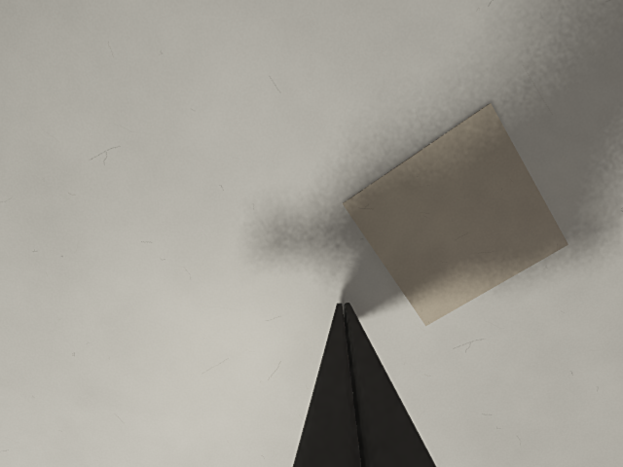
Question: What's the depth of the tile at [457, 217] in this frame? Use meters. Round it.
Answer: That's 0.12 metres.

Question: Would you say pixel [524, 191] or pixel [132, 356] is farther from the camera?
Answer: Pixel [132, 356], it's more distant.

Question: what is distance of pixel [619, 1] to the camera
Use meters. Round it.
Answer: Estimated at 0.10 metres.

